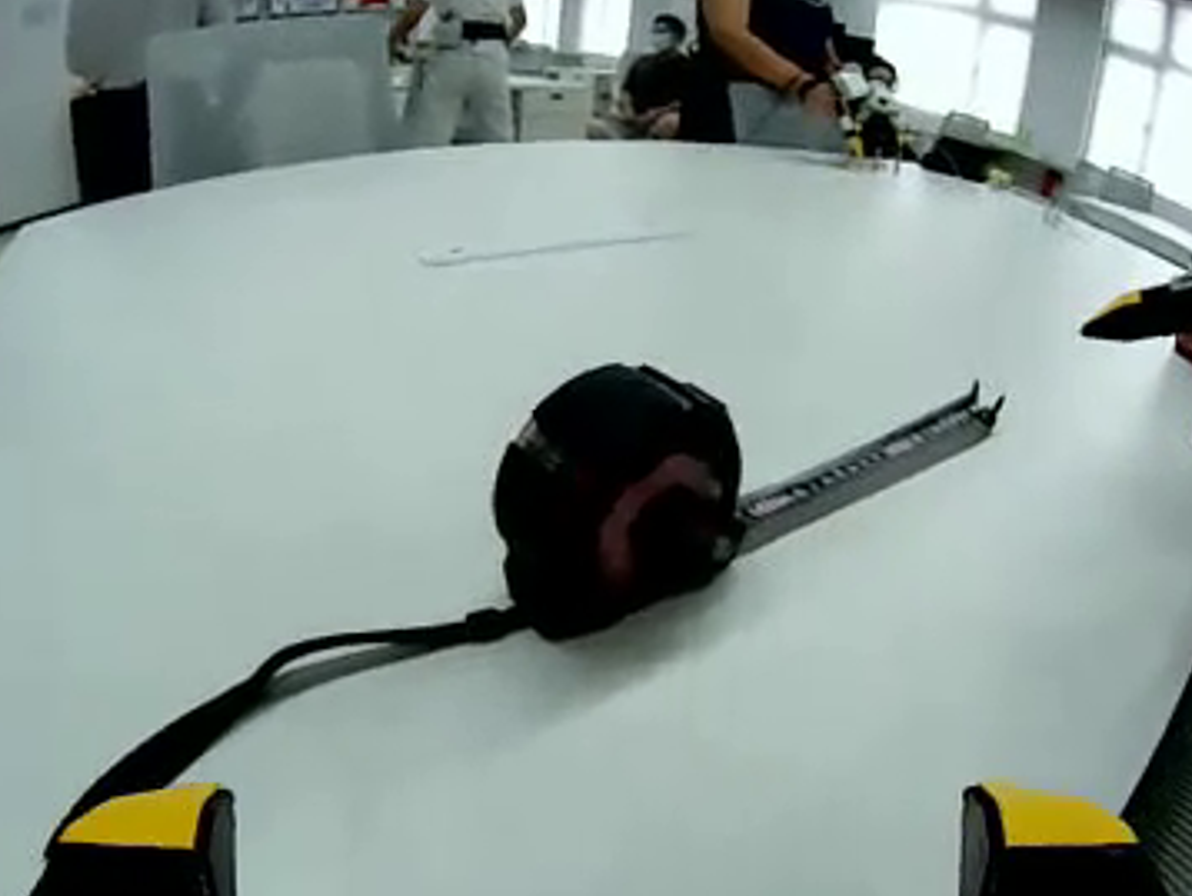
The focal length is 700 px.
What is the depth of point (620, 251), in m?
0.633
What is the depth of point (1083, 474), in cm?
38.3
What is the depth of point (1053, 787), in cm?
19.6
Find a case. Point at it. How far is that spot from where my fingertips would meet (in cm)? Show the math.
Where the fingertips would meet: at (647, 806), depth: about 11.6 cm
Case: at (614, 494), depth: about 20.7 cm
Ahead = object depth - fingertip depth = 20.7 - 11.6 = 9.1 cm
Right of the fingertips: about -0.7 cm
Down from the fingertips: about -5.4 cm
Straight-line distance = sqrt(ahead^2 + right^2 + down^2) = sqrt(9.1^2 + (-0.7)^2 + (-5.4)^2) = 10.6 cm
